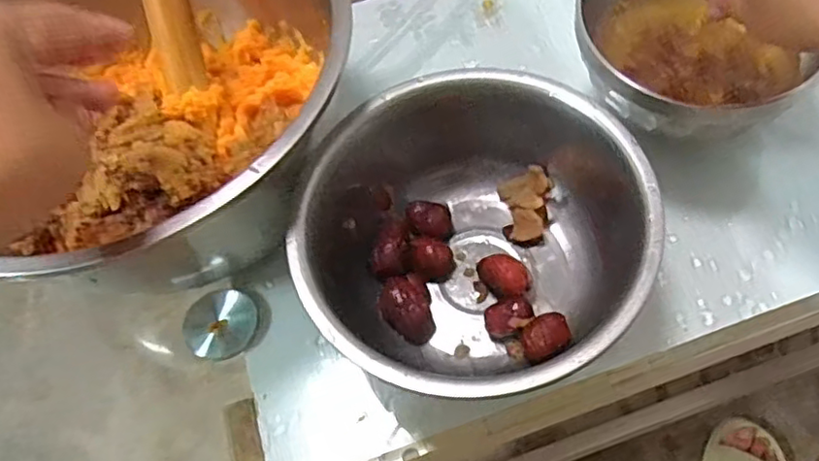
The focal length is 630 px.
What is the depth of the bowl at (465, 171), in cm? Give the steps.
Edge pixels: (284, 241), (664, 241)
True size ≈ 21.1 cm
Size in the image = 664 - 284 = 380 px
Depth = focal length × true size / size in the image = 630 × 21.1 / 380 = 35.0 cm
